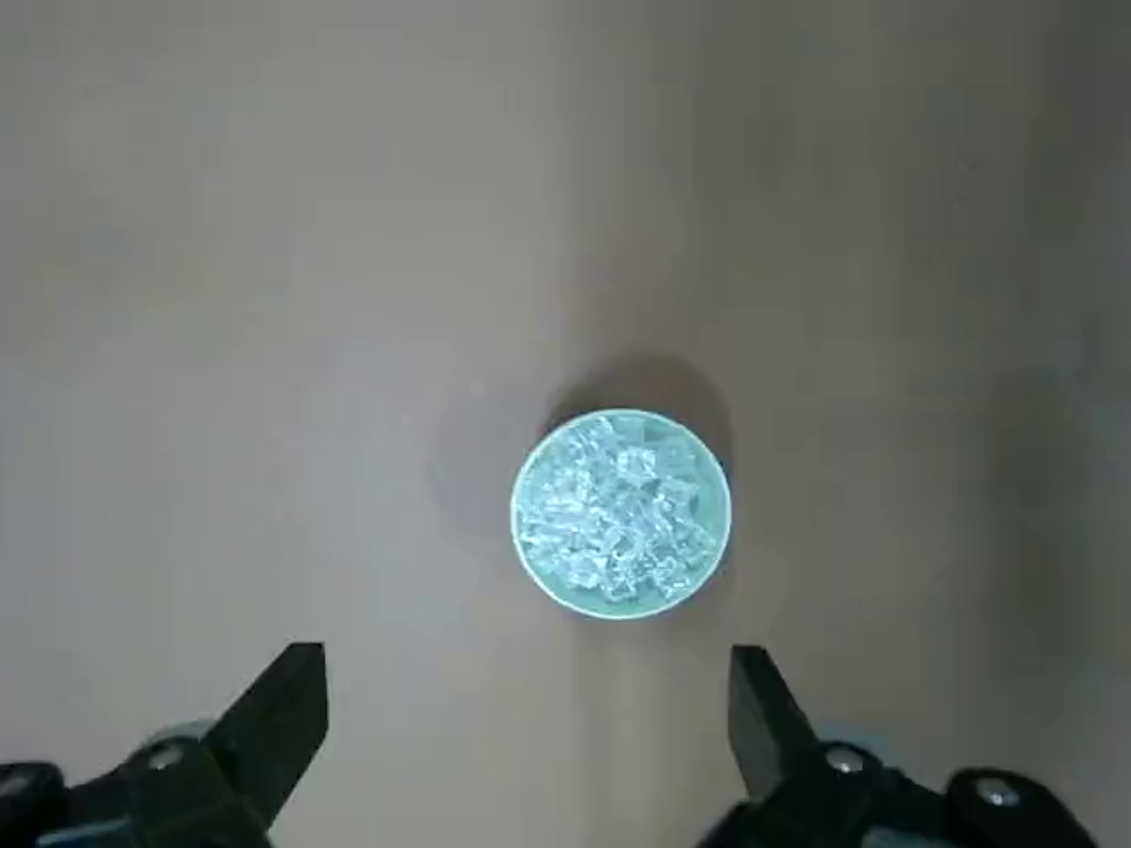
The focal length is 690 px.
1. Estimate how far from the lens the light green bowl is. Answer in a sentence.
The distance between the camera and the light green bowl comes out to 16.9 inches.
